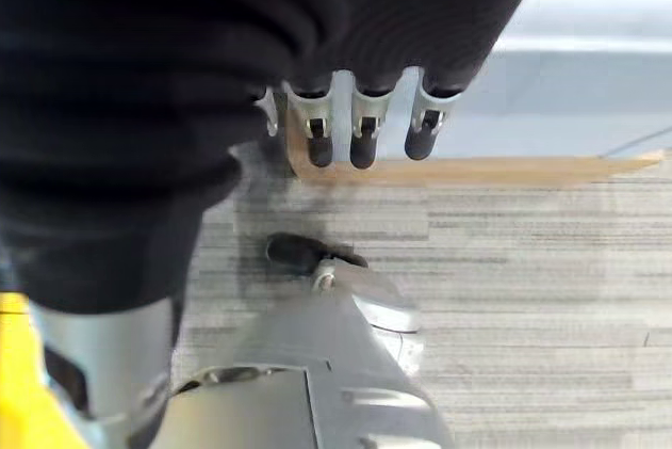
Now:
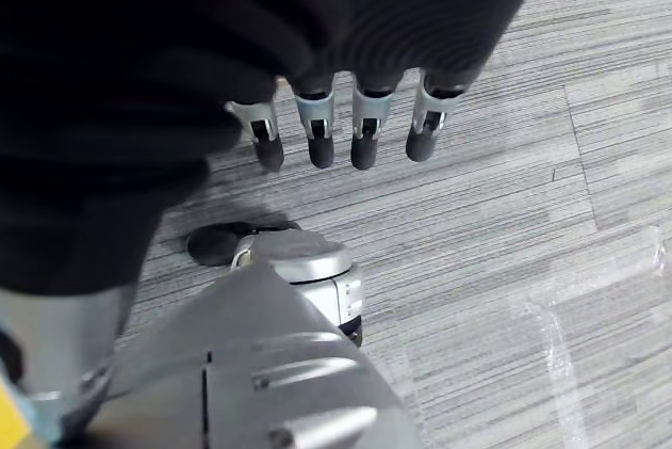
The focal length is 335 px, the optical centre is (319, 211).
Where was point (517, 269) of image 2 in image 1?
[582, 432]
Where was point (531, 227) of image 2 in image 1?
[609, 392]
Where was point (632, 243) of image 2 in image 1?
out of view
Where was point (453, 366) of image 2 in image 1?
out of view
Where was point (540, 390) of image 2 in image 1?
out of view
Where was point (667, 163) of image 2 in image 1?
out of view
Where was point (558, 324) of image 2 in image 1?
out of view
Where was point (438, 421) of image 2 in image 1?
out of view
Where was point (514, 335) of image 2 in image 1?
out of view
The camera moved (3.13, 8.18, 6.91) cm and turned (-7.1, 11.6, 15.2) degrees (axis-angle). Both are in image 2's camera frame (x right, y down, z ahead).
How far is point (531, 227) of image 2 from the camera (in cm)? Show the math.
In image 1: (609, 392)
Lens distortion: small
Corrected for the turn = (609, 392) rotated by (7.1, -11.6, -15.2) degrees = (523, 263)
Shift in y = 263 - 227 = 36 px
Pixels from centre = 263 - 211 = 52 px
Depth = (focal length · move down - pixels from centre · move ahead) / shift = (335 · 8.18 - 52 · 6.91) / 36 = (2740.3 - 359.32) / 36 = 2380.98 / 36 = 66.1 cm
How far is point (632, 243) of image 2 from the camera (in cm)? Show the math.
In image 1: out of view, so can't triangulate
Depth by eye ≈ 69.9 cm
